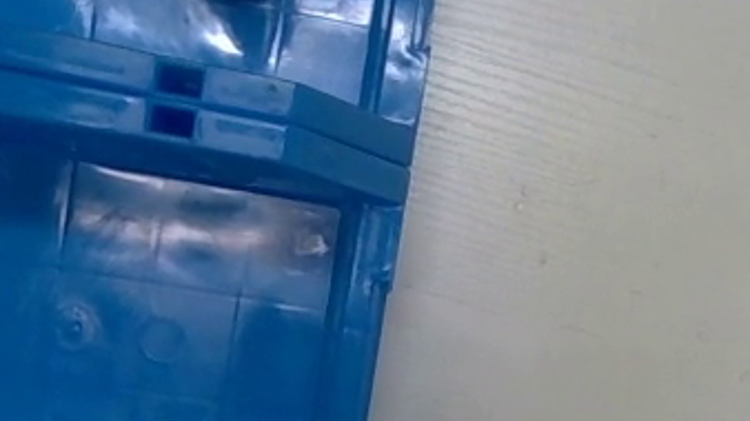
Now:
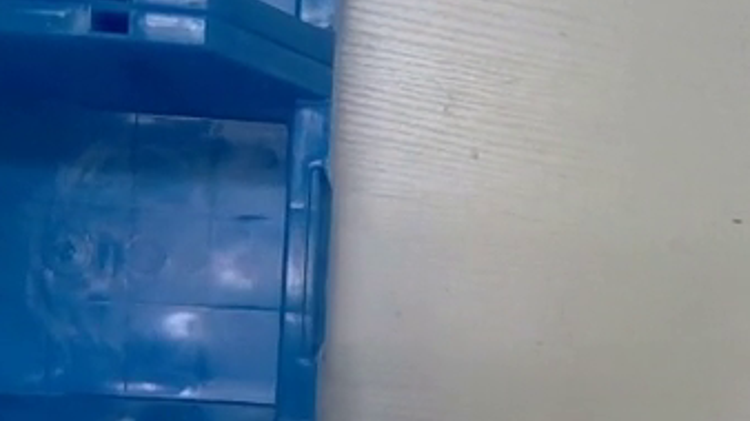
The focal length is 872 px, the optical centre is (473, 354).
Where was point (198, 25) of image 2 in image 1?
[276, 135]
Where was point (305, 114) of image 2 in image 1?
[373, 218]
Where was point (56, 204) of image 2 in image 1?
[65, 272]
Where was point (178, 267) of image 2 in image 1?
[199, 354]
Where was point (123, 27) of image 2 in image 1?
[186, 129]
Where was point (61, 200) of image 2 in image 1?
[70, 267]
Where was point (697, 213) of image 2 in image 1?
out of view
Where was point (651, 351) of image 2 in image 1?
out of view
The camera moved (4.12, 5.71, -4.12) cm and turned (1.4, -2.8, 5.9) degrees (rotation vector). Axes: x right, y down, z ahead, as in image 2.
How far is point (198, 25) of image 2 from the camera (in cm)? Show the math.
Same point in image 1: (276, 135)
Lens distortion: small
With the camera's turn undone = (276, 135) rotated by (-1.4, 2.8, -5.9) degrees = (301, 178)
Shift in y = 178 - 25 = 153 px
Pixels from centre = 178 - 354 = -176 px
Depth = (focal length * move down - pixels from centre * move ahead) / shift = (872 * 5.71 - (-176) * (-4.12)) / 153 = (4979.12 - 725.12) / 153 = 4254 / 153 = 27.8 cm
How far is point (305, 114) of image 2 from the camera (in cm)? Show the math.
Same point in image 1: (373, 218)
Lens distortion: small
With the camera's turn undone = (373, 218) rotated by (-1.4, 2.8, -5.9) degrees = (404, 249)
Shift in y = 249 - 114 = 135 px
Pixels from centre = 249 - 354 = -105 px
Depth = (focal length * move down - pixels from centre * move ahead) / shift = (872 * 5.71 - (-105) * (-4.12)) / 135 = (4979.12 - 432.6) / 135 = 4546.52 / 135 = 33.7 cm
